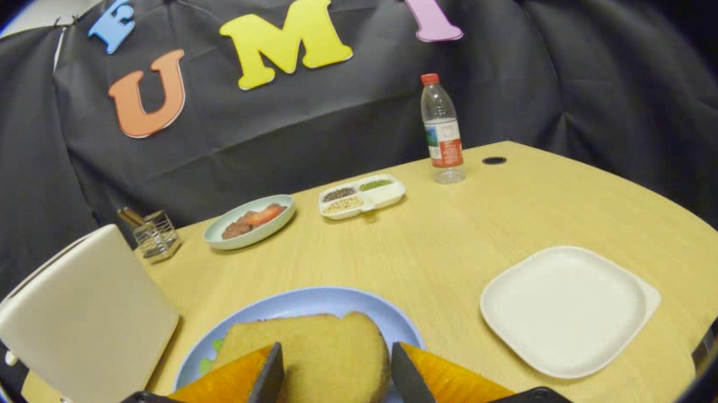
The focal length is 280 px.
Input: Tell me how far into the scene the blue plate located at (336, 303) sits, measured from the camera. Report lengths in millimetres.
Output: 240 millimetres.
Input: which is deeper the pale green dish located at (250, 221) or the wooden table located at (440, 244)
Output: The pale green dish.
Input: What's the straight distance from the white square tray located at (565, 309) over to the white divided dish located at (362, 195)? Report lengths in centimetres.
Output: 42.3 centimetres.
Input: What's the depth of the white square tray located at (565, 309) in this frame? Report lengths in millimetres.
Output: 156 millimetres.
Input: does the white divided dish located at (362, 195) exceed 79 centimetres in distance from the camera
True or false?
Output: False.
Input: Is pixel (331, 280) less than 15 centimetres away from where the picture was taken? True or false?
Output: False.
